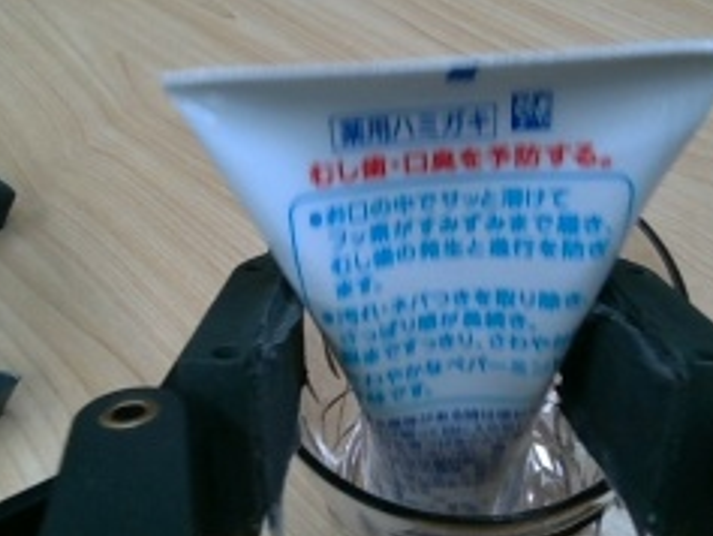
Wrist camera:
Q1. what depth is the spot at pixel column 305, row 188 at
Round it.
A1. 0.07 meters from the camera.

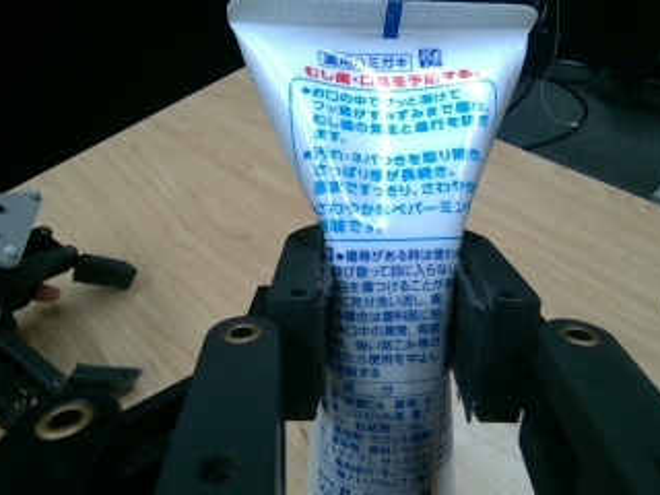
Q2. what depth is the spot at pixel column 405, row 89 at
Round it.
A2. 0.08 meters from the camera.

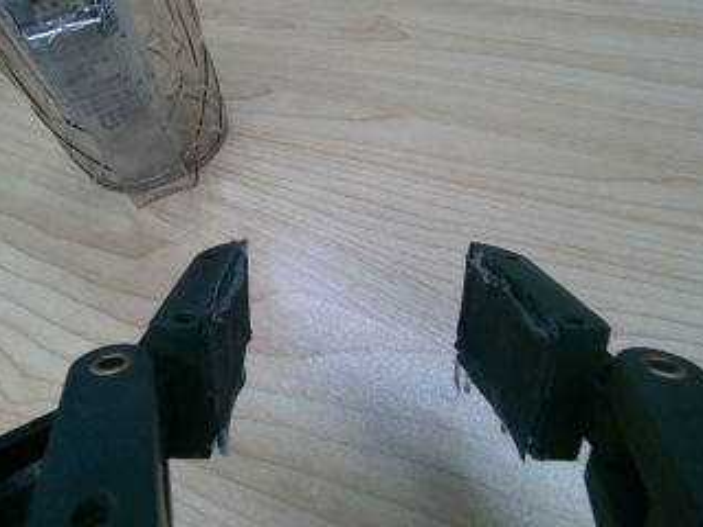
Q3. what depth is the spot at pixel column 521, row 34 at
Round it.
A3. 0.24 meters from the camera.

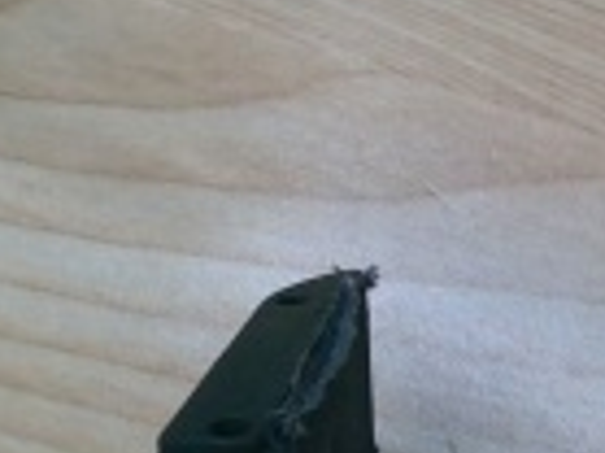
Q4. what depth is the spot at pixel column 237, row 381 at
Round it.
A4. 0.08 meters from the camera.

